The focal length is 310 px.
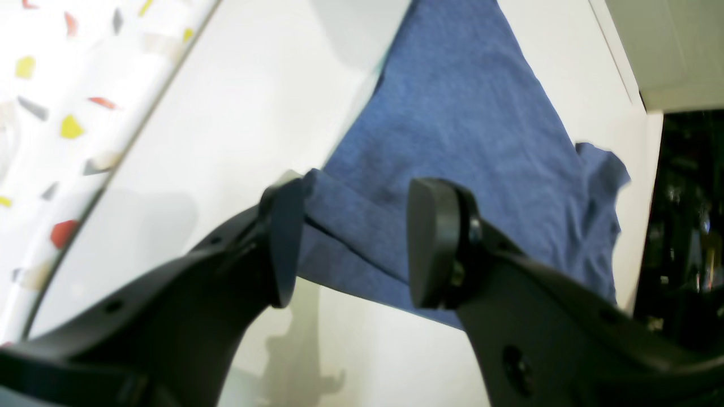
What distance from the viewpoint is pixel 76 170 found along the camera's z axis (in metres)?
0.139

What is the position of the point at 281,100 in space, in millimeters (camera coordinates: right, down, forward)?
(-62, -76, 220)

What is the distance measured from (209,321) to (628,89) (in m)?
0.823

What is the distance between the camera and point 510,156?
0.375 m

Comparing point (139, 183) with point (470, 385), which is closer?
point (139, 183)

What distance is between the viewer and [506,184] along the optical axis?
37.6cm

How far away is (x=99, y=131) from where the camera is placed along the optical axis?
142 millimetres

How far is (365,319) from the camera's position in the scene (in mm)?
276

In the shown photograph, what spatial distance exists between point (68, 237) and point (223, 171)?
0.084m

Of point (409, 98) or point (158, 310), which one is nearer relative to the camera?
point (158, 310)

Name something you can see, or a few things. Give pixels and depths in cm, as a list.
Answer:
- t-shirt (453,112): 31.3 cm

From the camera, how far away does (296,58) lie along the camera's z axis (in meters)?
0.223

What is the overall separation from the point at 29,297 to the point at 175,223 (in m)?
0.071

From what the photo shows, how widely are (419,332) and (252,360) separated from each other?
0.165 metres

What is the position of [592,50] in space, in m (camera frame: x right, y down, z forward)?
(0.374, -0.261, 0.507)

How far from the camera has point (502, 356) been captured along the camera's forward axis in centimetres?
7.7

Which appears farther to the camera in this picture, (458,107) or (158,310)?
(458,107)

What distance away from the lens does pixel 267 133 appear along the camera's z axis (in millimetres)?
216
